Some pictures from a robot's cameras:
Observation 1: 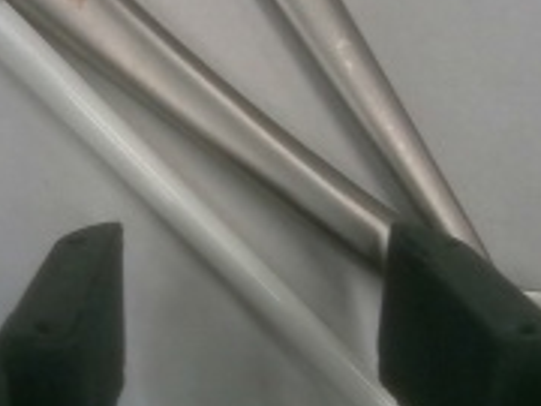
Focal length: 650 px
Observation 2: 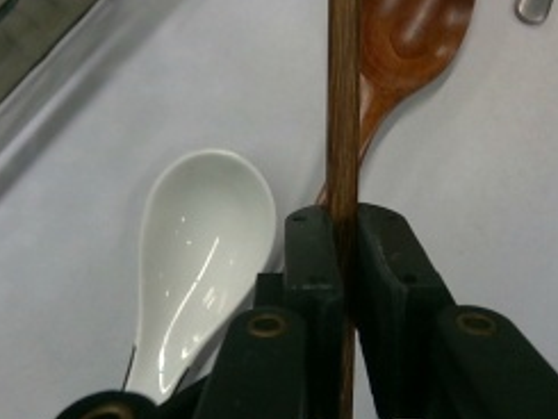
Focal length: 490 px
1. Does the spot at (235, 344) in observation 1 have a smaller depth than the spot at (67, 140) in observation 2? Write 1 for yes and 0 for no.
1
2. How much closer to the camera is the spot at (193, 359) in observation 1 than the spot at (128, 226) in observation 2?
5.2 cm
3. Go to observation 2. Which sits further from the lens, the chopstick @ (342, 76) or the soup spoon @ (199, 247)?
the soup spoon
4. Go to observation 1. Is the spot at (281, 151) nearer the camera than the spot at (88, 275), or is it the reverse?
the spot at (88, 275)
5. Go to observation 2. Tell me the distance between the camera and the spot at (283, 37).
18.2 cm
